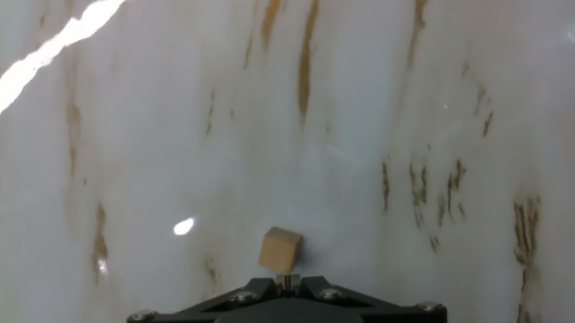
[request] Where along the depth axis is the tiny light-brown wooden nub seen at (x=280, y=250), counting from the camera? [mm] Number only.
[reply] 261
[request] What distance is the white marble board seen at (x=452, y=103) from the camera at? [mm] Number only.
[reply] 245
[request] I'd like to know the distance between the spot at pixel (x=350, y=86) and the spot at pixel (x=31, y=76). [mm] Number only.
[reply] 218
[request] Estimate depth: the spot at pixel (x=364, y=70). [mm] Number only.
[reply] 255
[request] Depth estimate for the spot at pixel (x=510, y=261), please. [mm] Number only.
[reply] 246
